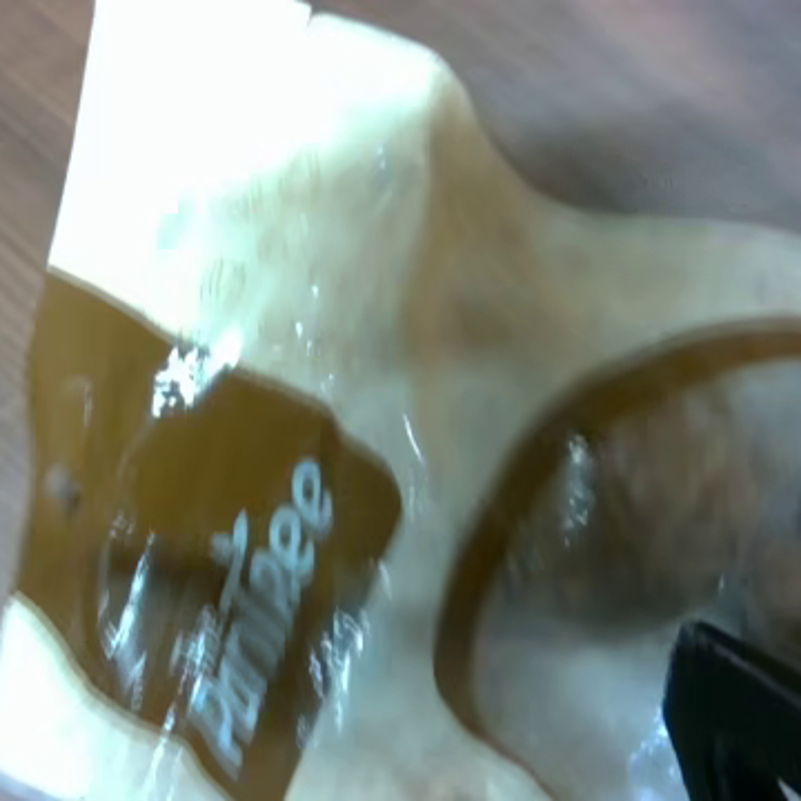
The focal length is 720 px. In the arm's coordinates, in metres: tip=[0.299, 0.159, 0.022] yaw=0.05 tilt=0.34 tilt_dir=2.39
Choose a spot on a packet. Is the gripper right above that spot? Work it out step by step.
Packet: at (274, 446)
Going straight down, the gripper lands at: (352, 577)
Gap right in the image ≈ -0.014 m
Gap up in the image ≈ 0.022 m
Image right, in the arm's axes = (cos(yaw), sin(yaw)) = (cos(0.05), sin(0.05)) = (0.999, 0.050)
Image up, in the arm's axes = (-sin(yaw), cos(yaw)) = (-0.050, 0.999)
Move = gap right · image right + gap up · image up = -0.014 · (0.999, 0.050) + 0.022 · (-0.050, 0.999) = (-0.015, 0.021) m
New position = tip + move = (0.299, 0.159) + (-0.015, 0.021) = (0.284, 0.180) m
Length of the move = √((-0.015)² + 0.021²) = 0.026 m
Lined up (within 0.02 m)? 0.026 ≥ 0.02, so no
